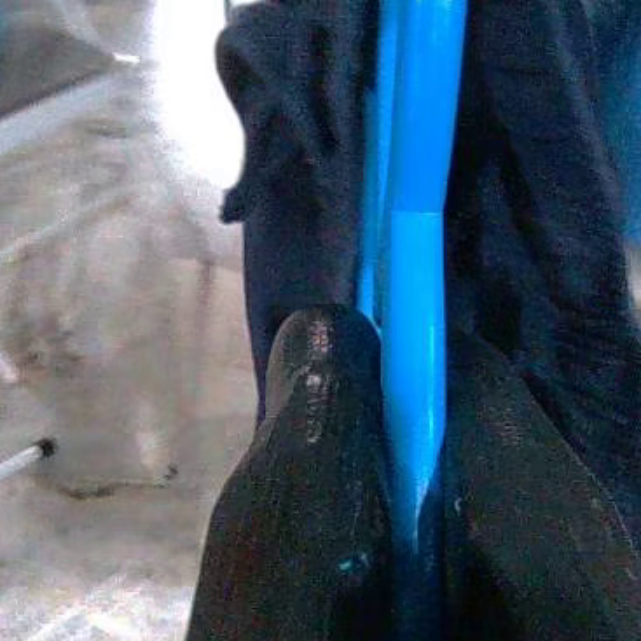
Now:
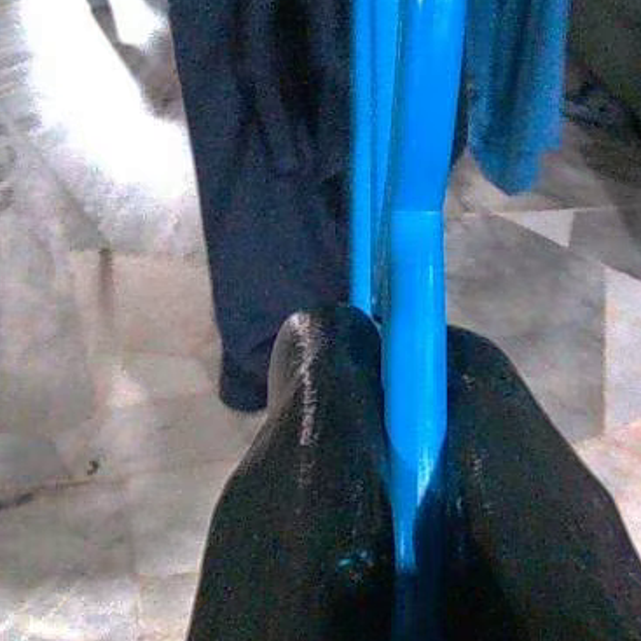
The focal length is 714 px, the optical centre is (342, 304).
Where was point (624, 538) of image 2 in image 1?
on the gripper
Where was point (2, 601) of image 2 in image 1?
[71, 588]
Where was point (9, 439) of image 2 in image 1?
[97, 431]
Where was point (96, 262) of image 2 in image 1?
[197, 271]
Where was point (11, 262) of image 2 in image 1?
[118, 261]
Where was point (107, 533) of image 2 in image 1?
[176, 539]
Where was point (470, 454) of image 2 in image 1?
on the gripper
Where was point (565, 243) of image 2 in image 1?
out of view
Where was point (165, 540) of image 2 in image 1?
hidden
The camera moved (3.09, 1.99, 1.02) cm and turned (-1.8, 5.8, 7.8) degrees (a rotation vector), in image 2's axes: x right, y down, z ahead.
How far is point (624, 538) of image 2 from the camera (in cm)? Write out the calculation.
In image 1: it moves with the camera, so can't triangulate
Depth by eye ≈ 6.3 cm
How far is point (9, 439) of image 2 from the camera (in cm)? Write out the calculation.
In image 1: (97, 431)
Lens distortion: small
With the camera's turn undone = (97, 431) rotated by (1.8, -5.8, -7.8) degrees = (34, 451)
Disparity in x = 34 - 9 = 25 px
Pixels from centre = 34 - 342 = -308 px
Depth = (focal length × move right - pixels from centre × move ahead) / disparity = (714 × 3.09 - (-308) × 1.02) / 25 = (2206.26 - (-314.16)) / 25 = 2520.42 / 25 = 100.8 cm
